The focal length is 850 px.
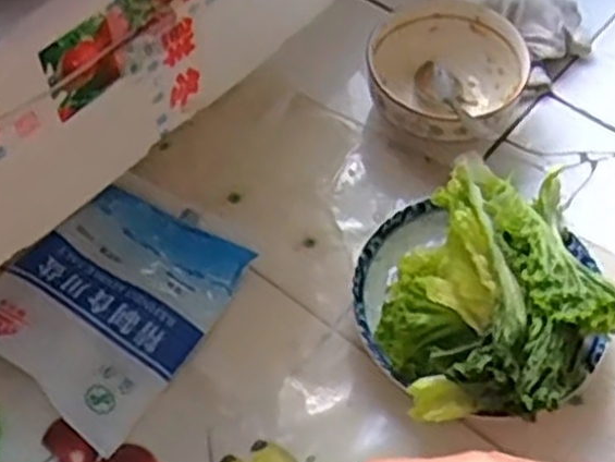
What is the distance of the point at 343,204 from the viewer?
0.599 m

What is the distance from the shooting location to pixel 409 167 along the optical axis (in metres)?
0.623

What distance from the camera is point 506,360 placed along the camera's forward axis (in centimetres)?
45.1

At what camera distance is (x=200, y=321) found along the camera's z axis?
527 mm

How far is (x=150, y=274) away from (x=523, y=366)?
234 millimetres

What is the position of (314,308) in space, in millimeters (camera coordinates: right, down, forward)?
(4, 50, 547)

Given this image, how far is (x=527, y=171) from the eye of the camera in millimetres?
602

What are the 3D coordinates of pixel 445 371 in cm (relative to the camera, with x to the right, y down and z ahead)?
(7.7, 7.8, 47.3)

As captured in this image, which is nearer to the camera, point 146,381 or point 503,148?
point 146,381

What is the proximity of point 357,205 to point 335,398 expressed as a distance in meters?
0.154

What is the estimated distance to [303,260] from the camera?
567mm

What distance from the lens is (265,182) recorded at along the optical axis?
601 mm

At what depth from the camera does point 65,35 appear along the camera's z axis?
353mm

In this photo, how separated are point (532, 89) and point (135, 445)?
381 millimetres

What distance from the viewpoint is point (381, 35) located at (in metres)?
0.609

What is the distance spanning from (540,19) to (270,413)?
1.180ft

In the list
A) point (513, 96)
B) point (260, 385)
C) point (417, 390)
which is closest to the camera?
point (417, 390)

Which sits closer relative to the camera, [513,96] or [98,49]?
[98,49]

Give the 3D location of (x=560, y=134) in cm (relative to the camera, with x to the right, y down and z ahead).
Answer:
(18.7, -7.1, 63.7)

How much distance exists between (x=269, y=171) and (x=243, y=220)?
4.6 cm

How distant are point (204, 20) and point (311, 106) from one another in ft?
0.750

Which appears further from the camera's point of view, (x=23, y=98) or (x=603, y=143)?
(x=603, y=143)

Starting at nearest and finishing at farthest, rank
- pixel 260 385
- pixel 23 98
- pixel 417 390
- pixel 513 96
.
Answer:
pixel 23 98 → pixel 417 390 → pixel 260 385 → pixel 513 96
